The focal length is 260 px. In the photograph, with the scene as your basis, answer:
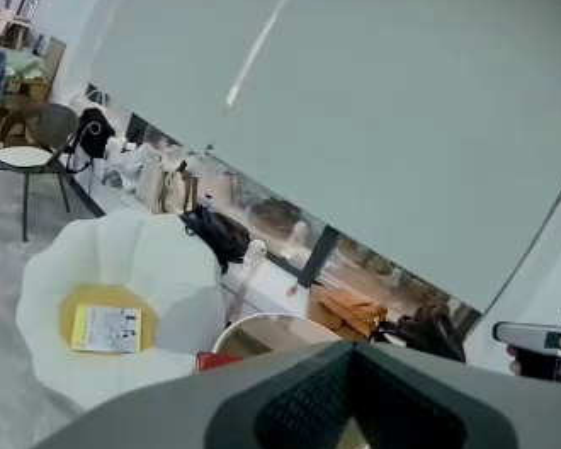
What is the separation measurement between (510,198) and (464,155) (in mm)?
302

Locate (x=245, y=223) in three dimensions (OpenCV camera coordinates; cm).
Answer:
(-25.7, -0.6, 193.1)

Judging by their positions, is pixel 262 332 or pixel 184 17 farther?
pixel 184 17

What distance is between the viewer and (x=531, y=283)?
0.75 m

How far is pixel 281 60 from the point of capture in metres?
1.23

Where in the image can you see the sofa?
[106, 276]

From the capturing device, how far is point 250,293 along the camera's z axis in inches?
49.68

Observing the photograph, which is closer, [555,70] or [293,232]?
[555,70]

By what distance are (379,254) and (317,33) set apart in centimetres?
117.3

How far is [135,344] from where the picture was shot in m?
0.93

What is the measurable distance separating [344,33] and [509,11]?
0.86m

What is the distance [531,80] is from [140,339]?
2.03 meters

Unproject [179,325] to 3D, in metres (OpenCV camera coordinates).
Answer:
(-0.385, 0.369, 0.936)

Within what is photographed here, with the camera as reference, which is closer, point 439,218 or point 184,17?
point 439,218

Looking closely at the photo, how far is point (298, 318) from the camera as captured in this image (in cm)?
107.1

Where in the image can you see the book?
(213, 361)

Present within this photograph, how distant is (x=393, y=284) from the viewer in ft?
4.99

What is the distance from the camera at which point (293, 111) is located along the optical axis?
124.2 cm

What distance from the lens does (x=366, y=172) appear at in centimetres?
112.9
